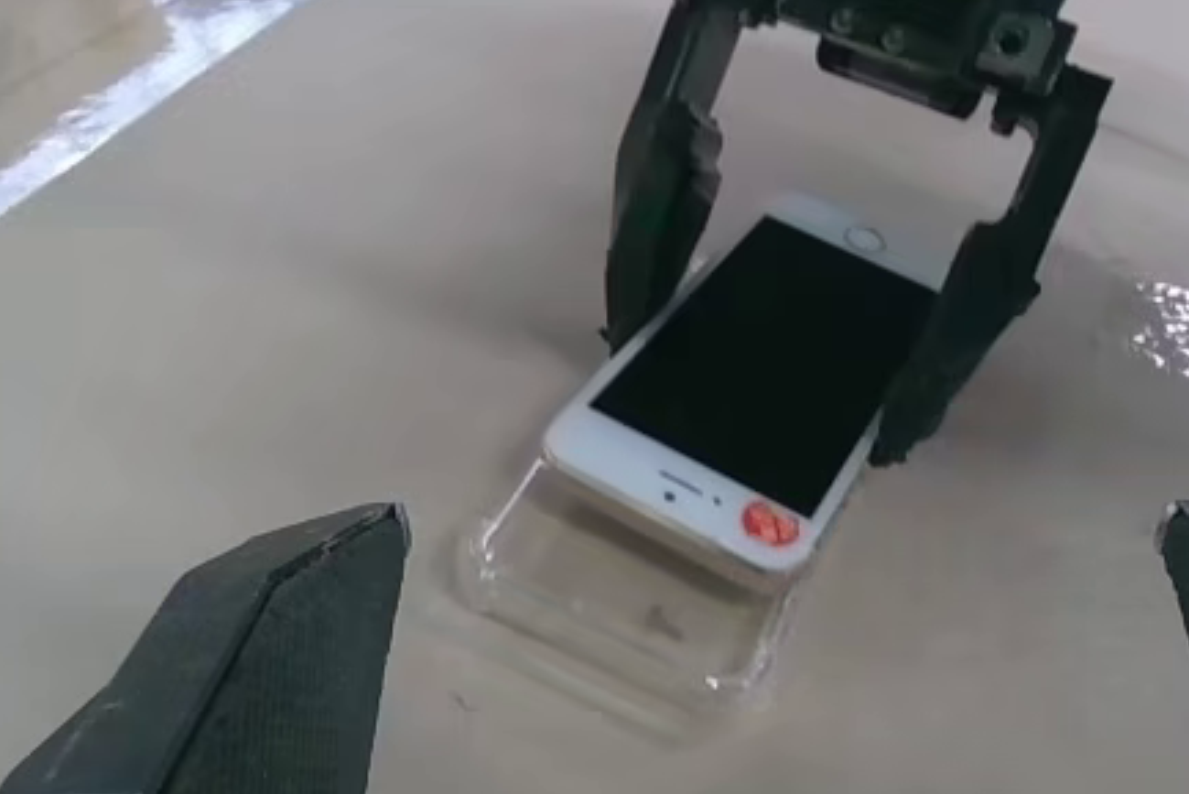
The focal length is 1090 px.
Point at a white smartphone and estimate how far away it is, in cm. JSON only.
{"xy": [729, 424], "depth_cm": 21.7}
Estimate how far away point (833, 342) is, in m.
0.24
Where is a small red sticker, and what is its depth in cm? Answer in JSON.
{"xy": [772, 526], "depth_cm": 20.1}
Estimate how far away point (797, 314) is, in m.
0.24
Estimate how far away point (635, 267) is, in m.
0.23
